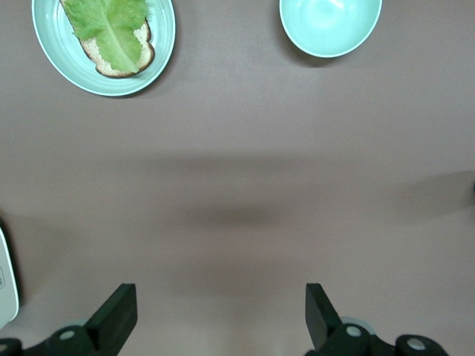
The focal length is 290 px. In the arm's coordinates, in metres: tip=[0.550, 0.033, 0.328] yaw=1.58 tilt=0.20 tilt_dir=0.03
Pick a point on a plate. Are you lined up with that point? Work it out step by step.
Plate: pixel (61, 47)
Where the gripper would land: (232, 161)
Gap right in the picture: about -0.248 m
Gap up in the picture: about 0.179 m
Picture right, in the arm's axes = (cos(yaw), sin(yaw)) = (cos(1.58), sin(1.58)) = (-0.009, 1.000)
Picture up, in the arm's axes = (-sin(yaw), cos(yaw)) = (-1.000, -0.009)
Move = gap right * picture right + gap up * picture up = -0.248 * (-0.009, 1.000) + 0.179 * (-1.000, -0.009) = (-0.177, -0.250) m
Goal = tip + move = (0.550, 0.033) + (-0.177, -0.250) = (0.373, -0.217) m
Length of the move = sqrt((-0.177)^2 + (-0.250)^2) = 0.306 m
Lined up (within 0.02 m)? 0.306 >= 0.02, so no
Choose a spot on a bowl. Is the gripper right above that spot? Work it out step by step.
Bowl: pixel (327, 29)
Where the gripper would land: (232, 161)
Gap right in the picture: about 0.143 m
Gap up in the picture: about 0.197 m
Picture right, in the arm's axes = (cos(yaw), sin(yaw)) = (cos(1.58), sin(1.58)) = (-0.009, 1.000)
Picture up, in the arm's axes = (-sin(yaw), cos(yaw)) = (-1.000, -0.009)
Move = gap right * picture right + gap up * picture up = 0.143 * (-0.009, 1.000) + 0.197 * (-1.000, -0.009) = (-0.198, 0.141) m
Goal = tip + move = (0.550, 0.033) + (-0.198, 0.141) = (0.352, 0.174) m
Length of the move = sqrt((-0.198)^2 + 0.141^2) = 0.243 m
Lined up (within 0.02 m)? 0.243 >= 0.02, so no
